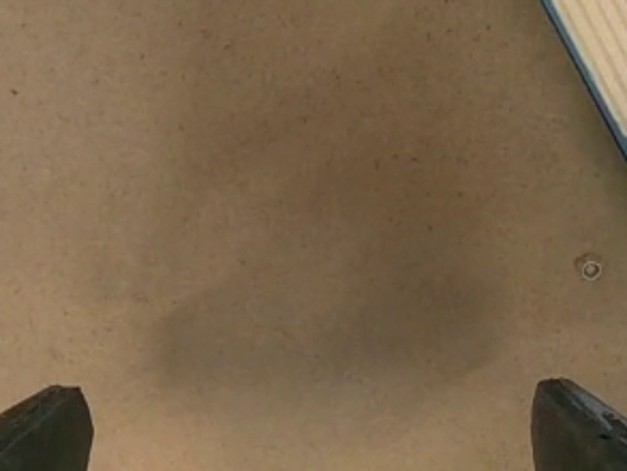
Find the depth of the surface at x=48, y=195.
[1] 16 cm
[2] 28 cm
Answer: 1
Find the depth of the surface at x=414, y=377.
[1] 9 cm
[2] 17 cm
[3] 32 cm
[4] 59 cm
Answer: 2
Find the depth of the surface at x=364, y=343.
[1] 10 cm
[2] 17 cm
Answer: 2
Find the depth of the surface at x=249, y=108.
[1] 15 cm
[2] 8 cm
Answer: 1
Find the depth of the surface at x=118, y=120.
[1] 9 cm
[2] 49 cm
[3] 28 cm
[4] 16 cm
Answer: 4
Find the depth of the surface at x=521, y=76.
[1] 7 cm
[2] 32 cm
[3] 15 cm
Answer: 3
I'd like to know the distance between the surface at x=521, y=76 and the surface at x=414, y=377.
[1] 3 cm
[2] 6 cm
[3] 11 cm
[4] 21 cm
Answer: 2
